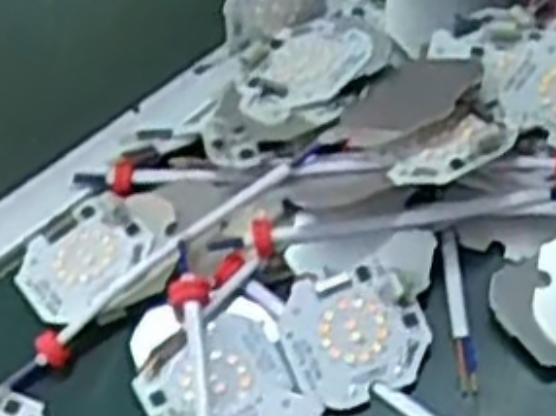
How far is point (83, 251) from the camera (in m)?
0.419
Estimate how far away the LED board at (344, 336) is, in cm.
39.6
